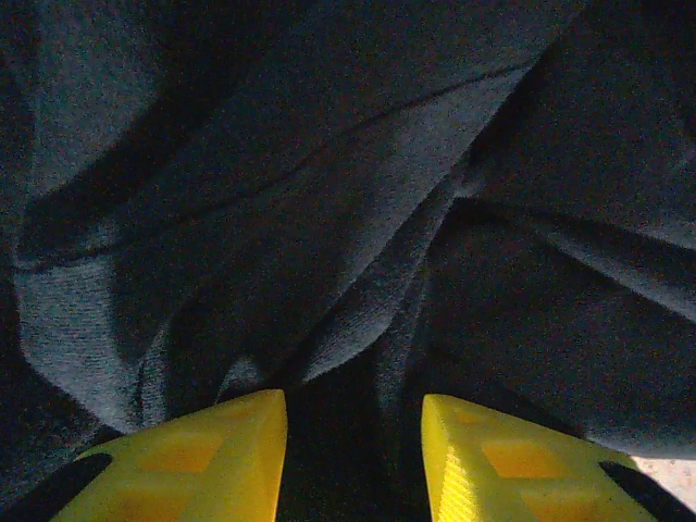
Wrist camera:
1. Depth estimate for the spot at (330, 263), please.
9 centimeters.
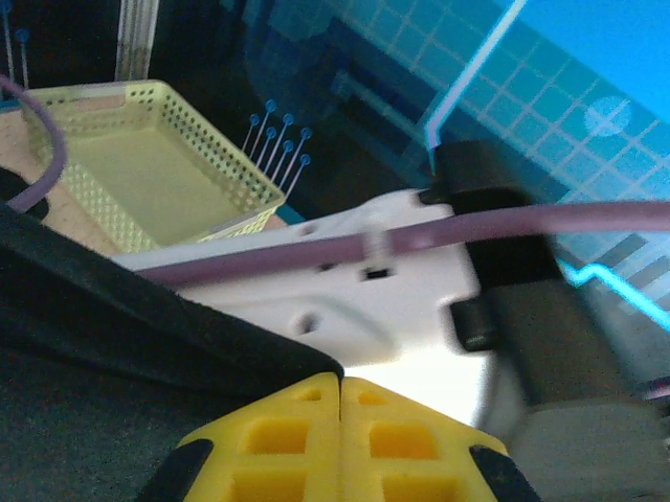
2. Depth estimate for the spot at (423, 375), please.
9 centimeters.
